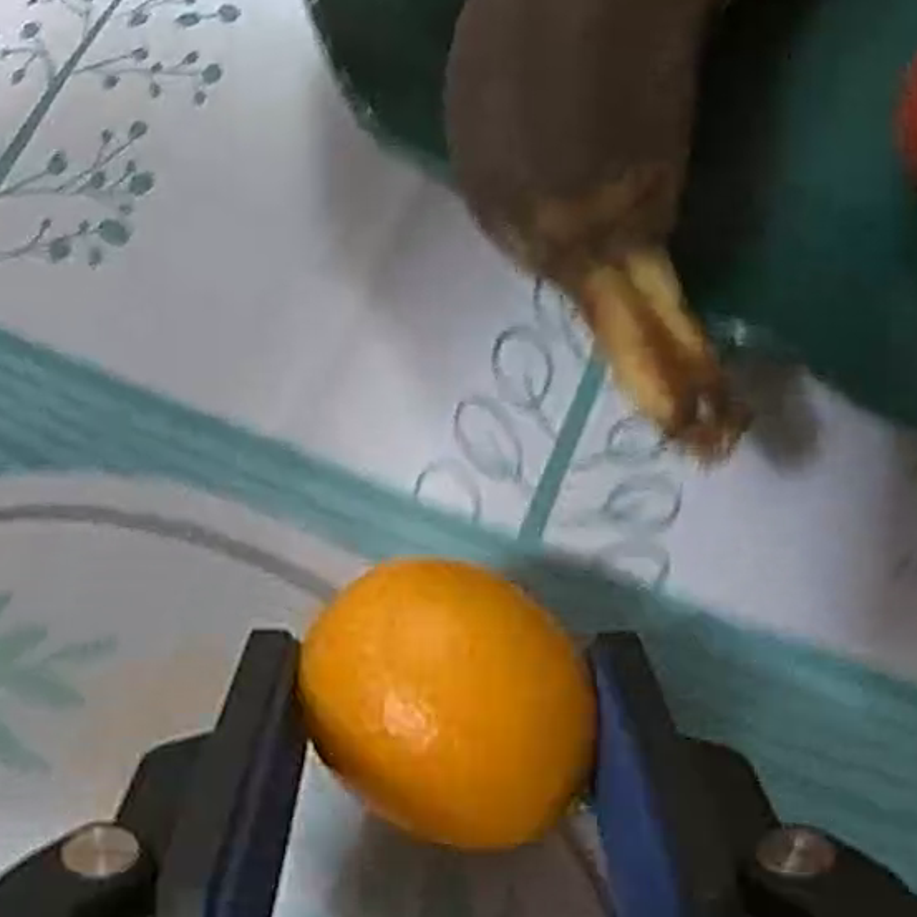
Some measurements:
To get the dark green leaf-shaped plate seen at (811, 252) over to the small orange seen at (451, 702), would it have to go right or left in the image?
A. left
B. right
A
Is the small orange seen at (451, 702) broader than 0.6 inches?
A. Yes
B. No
A
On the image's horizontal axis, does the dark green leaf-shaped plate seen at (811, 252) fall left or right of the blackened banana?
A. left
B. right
B
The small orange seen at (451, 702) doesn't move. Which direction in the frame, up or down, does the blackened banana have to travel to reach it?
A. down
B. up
A
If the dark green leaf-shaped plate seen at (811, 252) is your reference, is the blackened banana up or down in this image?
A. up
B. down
A
